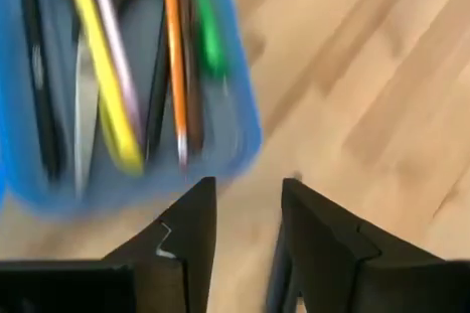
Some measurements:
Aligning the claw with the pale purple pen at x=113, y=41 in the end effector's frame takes 7.8 centimeters left and 4.1 centimeters up.
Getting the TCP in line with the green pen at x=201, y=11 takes 2.3 centimeters left and 5.9 centimeters up.
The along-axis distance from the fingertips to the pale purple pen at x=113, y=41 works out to 11.5 centimeters.
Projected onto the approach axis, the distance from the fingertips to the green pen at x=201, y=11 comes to 13.9 centimeters.
